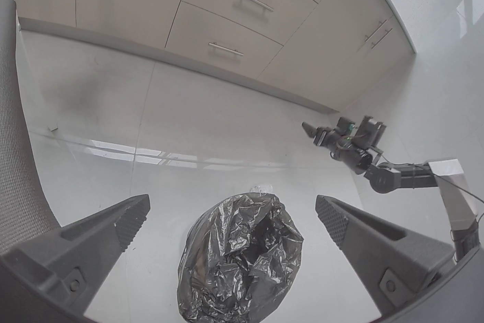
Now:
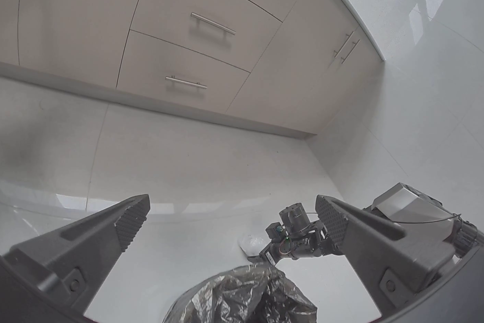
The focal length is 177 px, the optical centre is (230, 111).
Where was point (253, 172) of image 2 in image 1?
[274, 134]
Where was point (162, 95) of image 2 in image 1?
[203, 58]
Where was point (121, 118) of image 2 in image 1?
[166, 76]
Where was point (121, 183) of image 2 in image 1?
[165, 128]
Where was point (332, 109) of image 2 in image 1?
[357, 90]
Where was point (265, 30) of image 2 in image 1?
[301, 9]
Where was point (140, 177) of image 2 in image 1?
[181, 125]
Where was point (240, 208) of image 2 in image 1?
[259, 162]
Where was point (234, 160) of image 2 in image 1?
[259, 122]
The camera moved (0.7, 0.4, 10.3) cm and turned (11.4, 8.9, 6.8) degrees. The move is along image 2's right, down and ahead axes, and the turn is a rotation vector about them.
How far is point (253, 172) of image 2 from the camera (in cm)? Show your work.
Same point in image 1: (274, 134)
Lens distortion: small
Without the rotation = (274, 134) rotated by (-11.4, -8.9, -6.8) degrees = (251, 166)
Shift in y = 166 − 172 = -6 px, too small to triangulate
Estimated depth ≈ 76.5 cm
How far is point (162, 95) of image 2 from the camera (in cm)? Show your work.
Same point in image 1: (203, 58)
Lens distortion: small
Without the rotation = (203, 58) rotated by (-11.4, -8.9, -6.8) degrees = (171, 99)
Shift in x = 171 − 162 = 9 px, too small to triangulate
Estimated depth ≈ 63.6 cm
